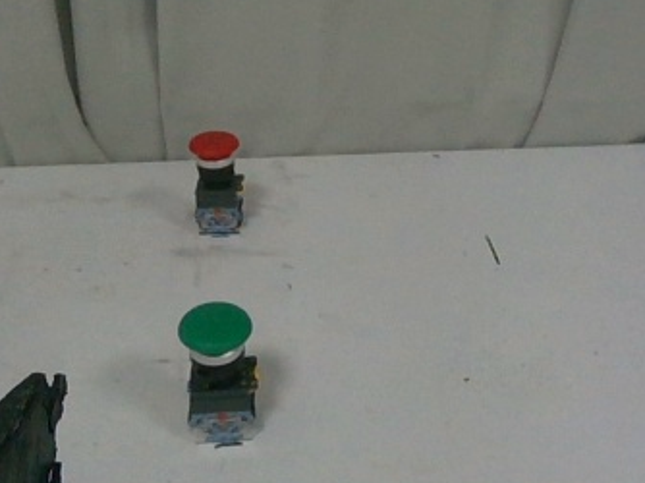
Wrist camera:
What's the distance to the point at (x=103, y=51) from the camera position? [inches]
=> 24.6 in
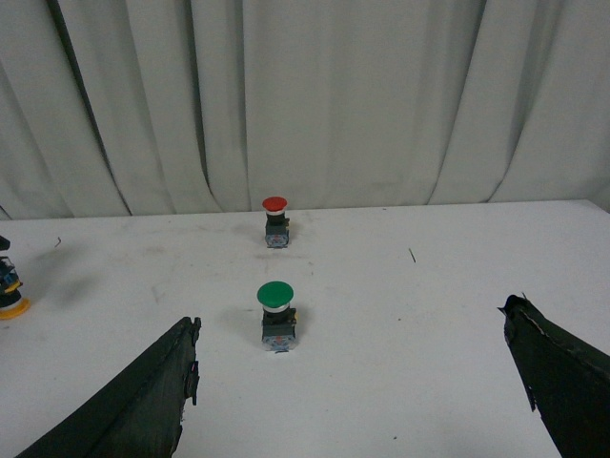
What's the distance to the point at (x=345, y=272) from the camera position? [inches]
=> 21.8 in
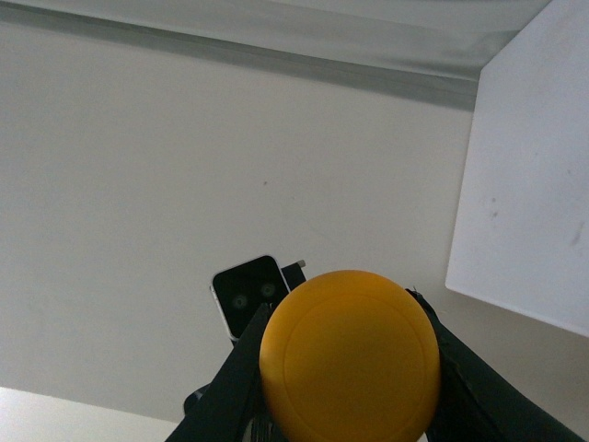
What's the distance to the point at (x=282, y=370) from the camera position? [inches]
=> 2.8 in
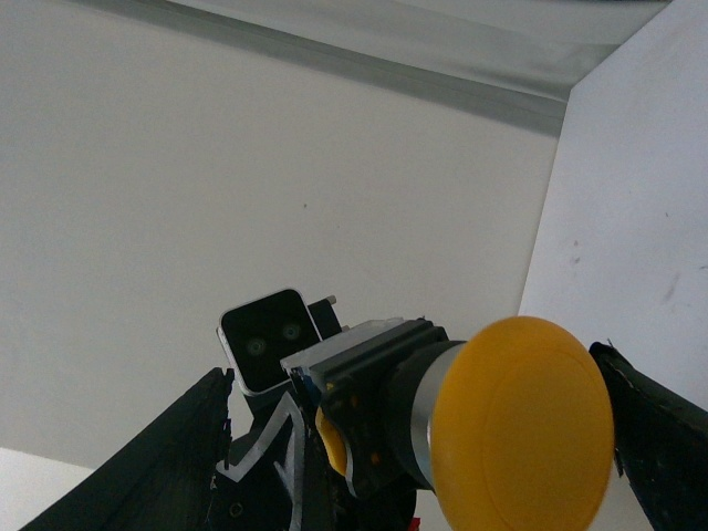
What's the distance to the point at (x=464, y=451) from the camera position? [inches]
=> 2.6 in
